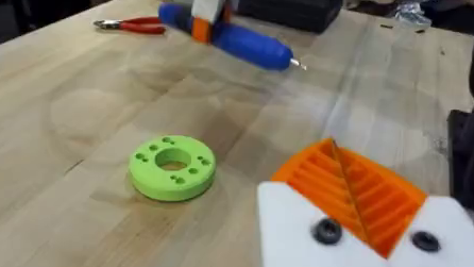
How wide does the round green disc measure?
A. 0.04 meters B. 0.08 meters C. 0.17 meters
=> B.
How far is the round green disc from me, looking through this camera?
A. 0.42 meters B. 2.86 meters C. 1.51 meters D. 0.80 meters
=> A.
